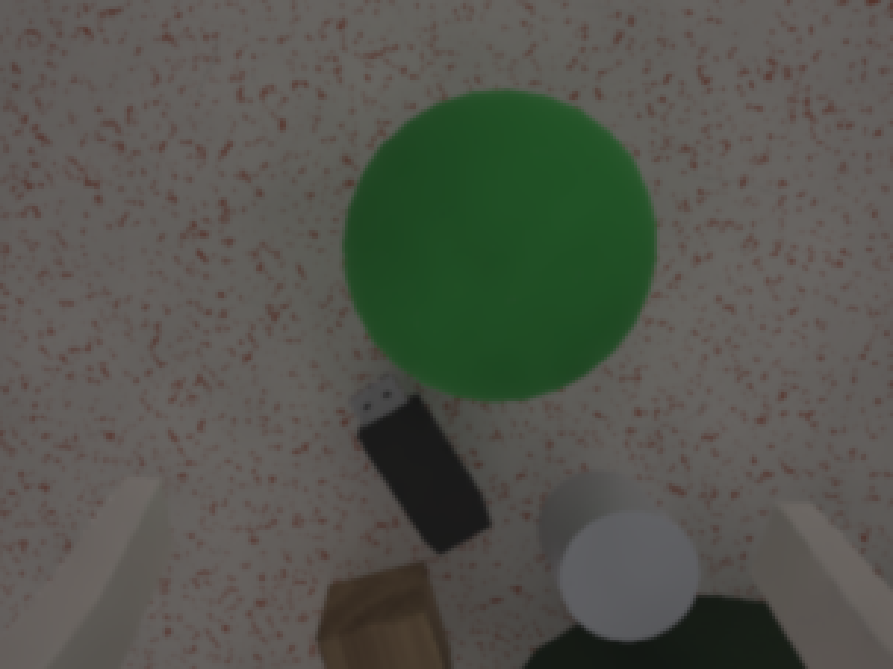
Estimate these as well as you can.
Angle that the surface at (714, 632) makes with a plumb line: 0 deg
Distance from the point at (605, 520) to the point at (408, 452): 5.2 cm
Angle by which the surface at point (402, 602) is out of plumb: 1 deg
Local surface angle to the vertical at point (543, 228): 80 deg
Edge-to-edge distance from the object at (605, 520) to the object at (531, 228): 3.6 cm
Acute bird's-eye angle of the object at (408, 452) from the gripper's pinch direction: 56 deg
